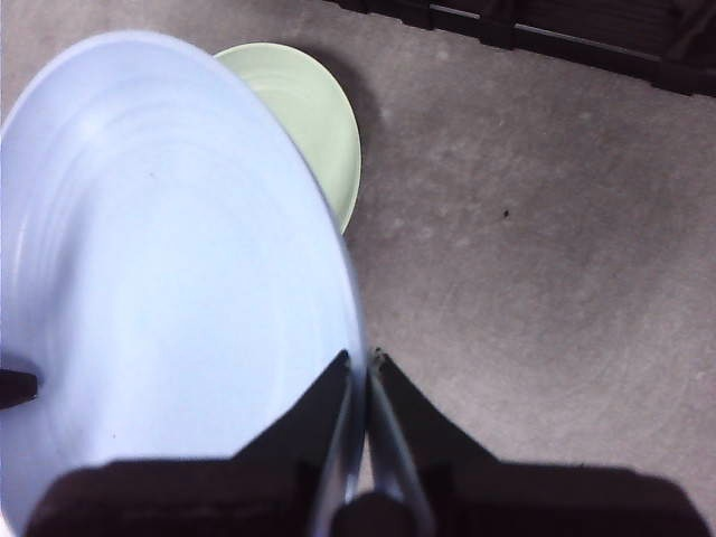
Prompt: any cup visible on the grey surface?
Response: No, there's no cup on the grey surface.

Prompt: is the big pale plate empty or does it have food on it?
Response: It's empty.

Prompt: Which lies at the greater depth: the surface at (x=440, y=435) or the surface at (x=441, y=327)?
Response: the surface at (x=441, y=327)

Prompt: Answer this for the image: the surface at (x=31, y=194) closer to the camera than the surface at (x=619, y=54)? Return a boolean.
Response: true

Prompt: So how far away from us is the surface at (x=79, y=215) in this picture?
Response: about 7.8 inches

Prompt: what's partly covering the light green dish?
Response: the large pale bluish-white plate

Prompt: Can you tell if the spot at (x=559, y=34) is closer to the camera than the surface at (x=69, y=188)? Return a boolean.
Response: false

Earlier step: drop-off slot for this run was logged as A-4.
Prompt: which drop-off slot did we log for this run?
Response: The logged drop-off slot is A-4.

